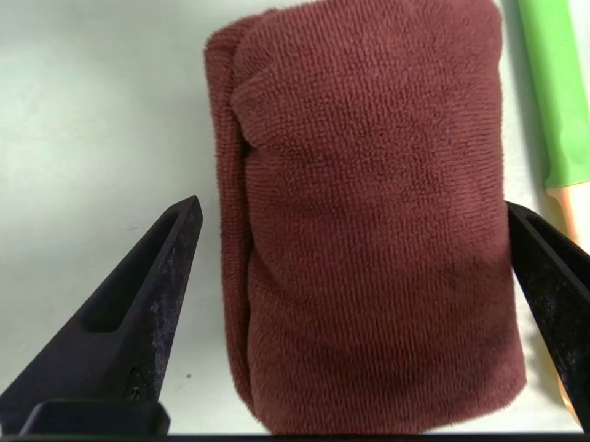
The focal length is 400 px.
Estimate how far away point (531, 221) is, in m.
0.109
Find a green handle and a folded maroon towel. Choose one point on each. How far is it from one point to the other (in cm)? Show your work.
Green handle: pixel (560, 104), depth ≈ 13.1 cm
Folded maroon towel: pixel (367, 215), depth ≈ 9.0 cm
Difference across the image ≈ 8.0 cm
Depth difference = 13.1 - 9.0 = 4.1 cm
Distance = √(difference across the image² + depth difference²) = √(8.0² + 4.1²) = 9.0 cm
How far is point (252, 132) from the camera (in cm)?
9.4
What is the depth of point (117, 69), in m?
0.147
